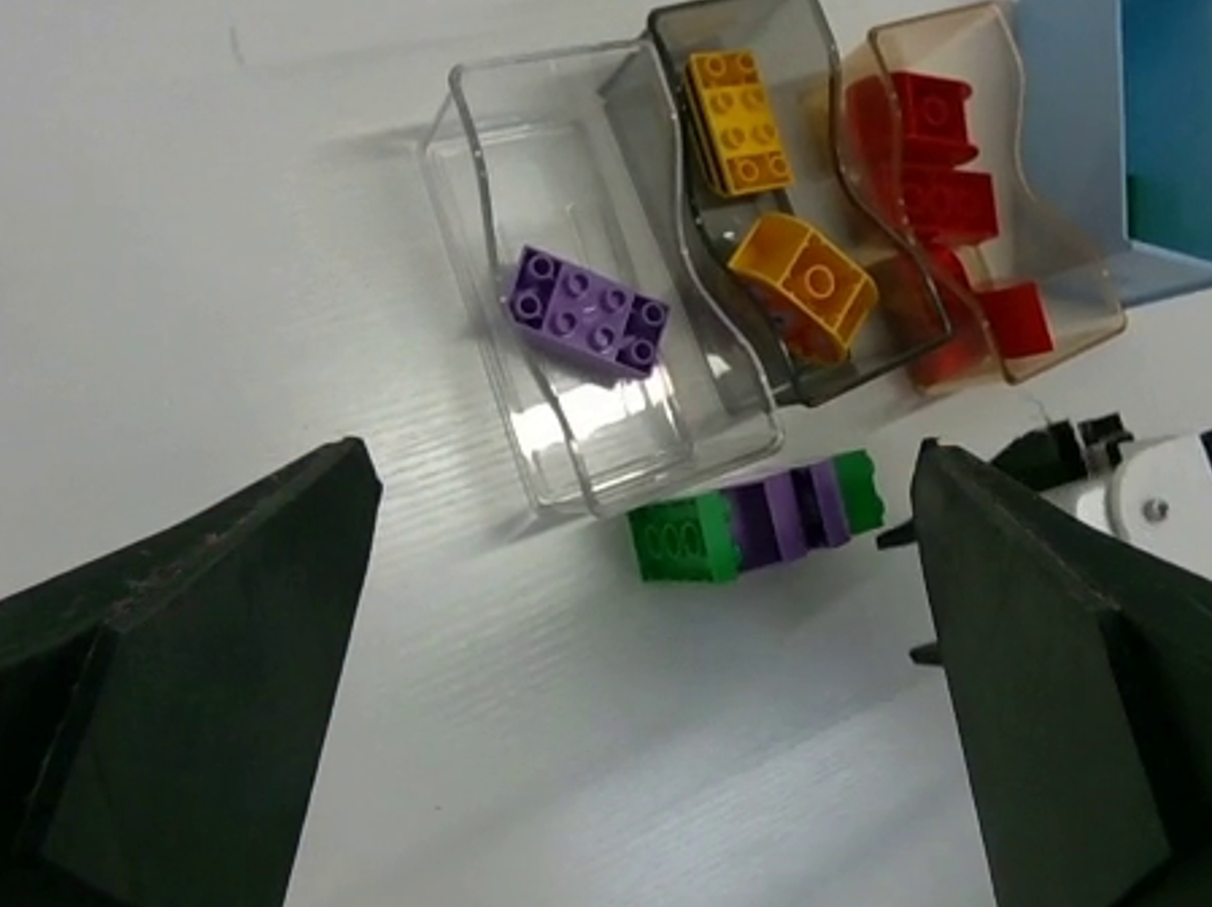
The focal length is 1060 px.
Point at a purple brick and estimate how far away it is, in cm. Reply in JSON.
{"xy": [584, 319], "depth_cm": 40.5}
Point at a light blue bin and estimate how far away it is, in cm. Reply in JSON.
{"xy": [1167, 211], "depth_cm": 54.2}
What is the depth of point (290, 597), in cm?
12.0
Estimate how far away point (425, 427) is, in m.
0.392
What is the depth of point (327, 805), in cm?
35.3
